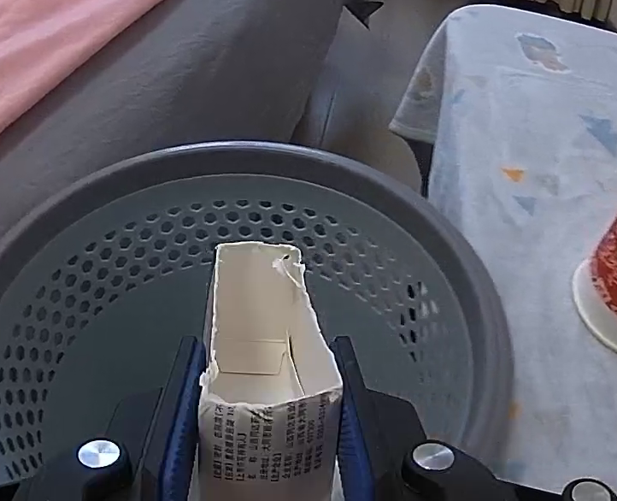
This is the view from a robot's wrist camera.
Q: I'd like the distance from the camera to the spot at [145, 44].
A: Somewhere near 40.8 cm.
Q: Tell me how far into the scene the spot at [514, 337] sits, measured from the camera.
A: Estimated at 24.0 cm.
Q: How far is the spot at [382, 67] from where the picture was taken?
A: Maybe 138.8 cm.
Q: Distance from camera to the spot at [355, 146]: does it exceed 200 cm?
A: No
